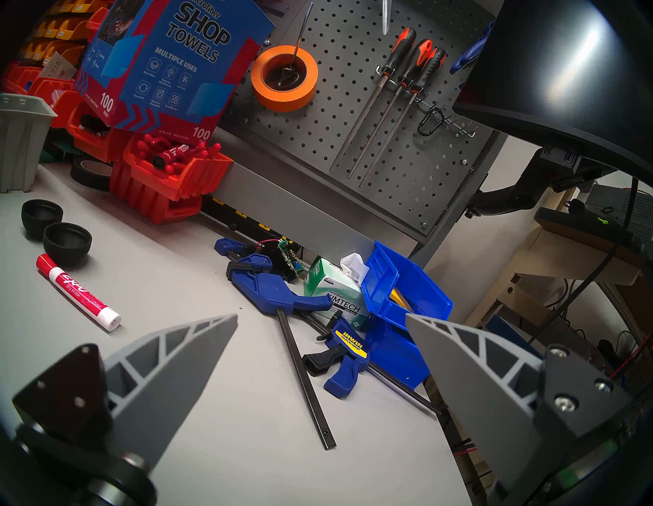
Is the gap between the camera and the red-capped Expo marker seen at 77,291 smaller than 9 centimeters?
No
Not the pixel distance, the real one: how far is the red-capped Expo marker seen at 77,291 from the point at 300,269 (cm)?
Approx. 36.5 centimeters
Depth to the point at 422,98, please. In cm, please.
Approx. 44.0 centimeters
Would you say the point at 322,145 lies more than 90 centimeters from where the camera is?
No
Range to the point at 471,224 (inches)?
Approx. 25.2 inches
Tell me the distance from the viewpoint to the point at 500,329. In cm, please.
Approx. 51.6 centimeters
